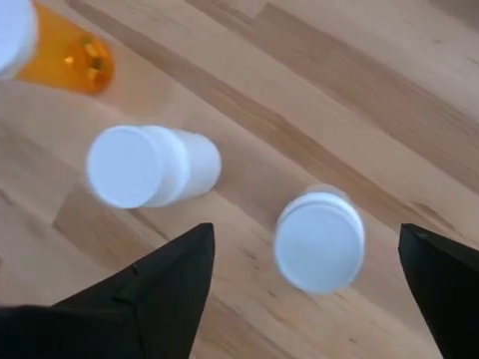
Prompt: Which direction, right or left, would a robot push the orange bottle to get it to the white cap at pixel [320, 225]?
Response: right

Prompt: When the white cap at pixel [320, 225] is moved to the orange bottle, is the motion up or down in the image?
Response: up

